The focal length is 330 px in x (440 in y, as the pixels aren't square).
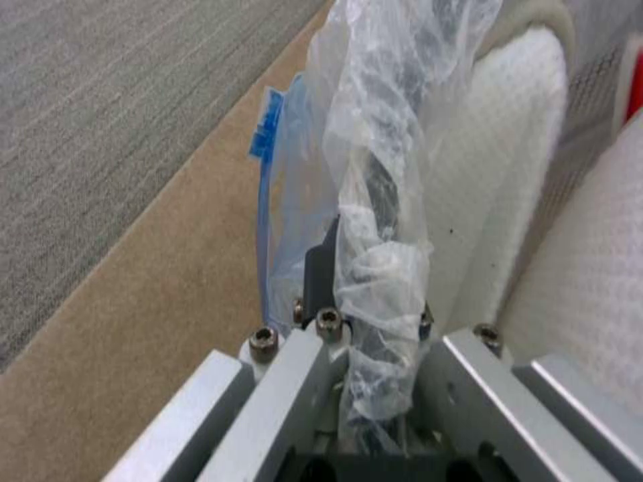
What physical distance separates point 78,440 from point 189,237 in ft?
0.774

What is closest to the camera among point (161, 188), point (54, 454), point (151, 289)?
point (54, 454)

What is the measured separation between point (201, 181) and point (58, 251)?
219 millimetres

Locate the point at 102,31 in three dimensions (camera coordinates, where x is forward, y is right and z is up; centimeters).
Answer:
(72.9, -49.1, 35.4)

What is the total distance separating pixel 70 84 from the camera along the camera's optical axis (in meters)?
0.635

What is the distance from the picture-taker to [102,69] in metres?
0.669

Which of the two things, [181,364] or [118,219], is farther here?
[118,219]

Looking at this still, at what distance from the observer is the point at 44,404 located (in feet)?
1.241

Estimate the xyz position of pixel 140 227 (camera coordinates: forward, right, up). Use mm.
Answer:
(506, -280, 16)

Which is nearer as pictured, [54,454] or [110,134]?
[54,454]

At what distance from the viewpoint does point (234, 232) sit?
522mm

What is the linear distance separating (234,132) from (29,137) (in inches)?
13.64

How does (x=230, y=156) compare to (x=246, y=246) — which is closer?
(x=246, y=246)

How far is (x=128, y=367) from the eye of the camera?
0.410 metres

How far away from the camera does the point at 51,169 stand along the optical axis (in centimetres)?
53.7

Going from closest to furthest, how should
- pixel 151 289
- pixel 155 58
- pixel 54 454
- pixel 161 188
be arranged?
pixel 54 454
pixel 151 289
pixel 161 188
pixel 155 58

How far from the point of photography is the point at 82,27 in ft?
2.376

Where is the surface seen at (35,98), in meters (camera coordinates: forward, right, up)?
(0.604, -0.531, 0.200)

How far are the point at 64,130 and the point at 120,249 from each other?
0.806 feet

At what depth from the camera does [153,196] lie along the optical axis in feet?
1.769

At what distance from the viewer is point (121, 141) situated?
586 mm

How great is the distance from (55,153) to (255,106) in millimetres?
352

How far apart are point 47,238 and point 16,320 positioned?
10.0 centimetres
